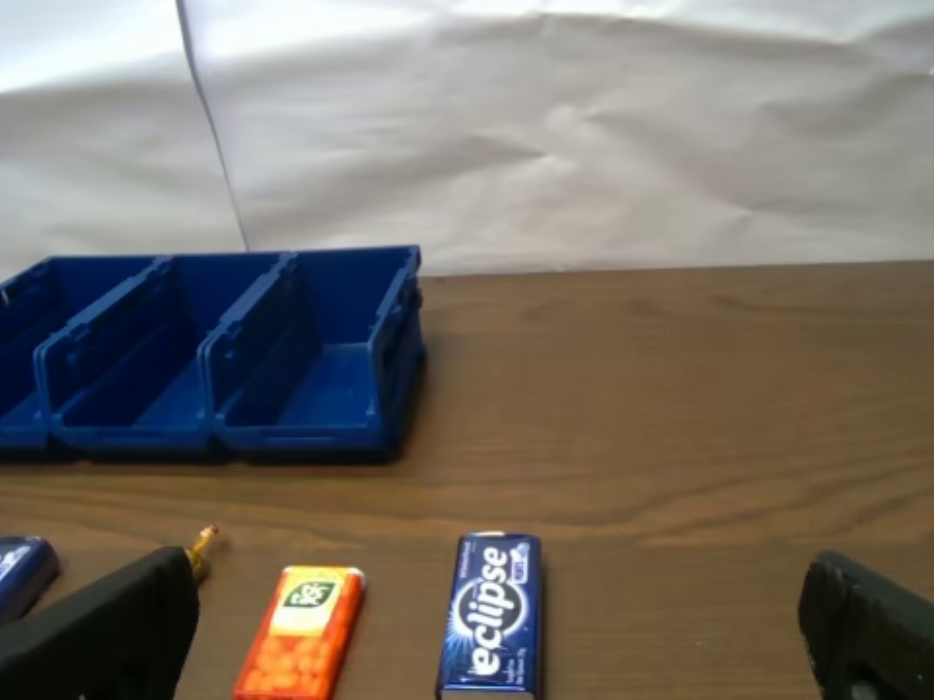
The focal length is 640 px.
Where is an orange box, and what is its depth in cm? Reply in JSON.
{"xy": [294, 662], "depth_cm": 25.5}
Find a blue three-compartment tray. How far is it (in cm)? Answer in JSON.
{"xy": [250, 350], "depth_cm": 39.2}
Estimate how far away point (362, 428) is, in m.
0.357
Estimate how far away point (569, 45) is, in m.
0.503
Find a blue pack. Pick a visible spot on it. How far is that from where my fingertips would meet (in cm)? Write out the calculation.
Where the fingertips would meet: pixel (506, 551), depth: about 9.9 cm
Blue pack: pixel (493, 644), depth: about 24.8 cm
Forward = object depth - fingertip depth = 24.8 - 9.9 = 14.9 cm
Right of the fingertips: about -0.4 cm
Down from the fingertips: about 8.2 cm
Straight-line distance = sqrt(forward^2 + right^2 + down^2) = sqrt(14.9^2 + (-0.4)^2 + 8.2^2) = 17.0 cm
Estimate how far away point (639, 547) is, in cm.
31.8
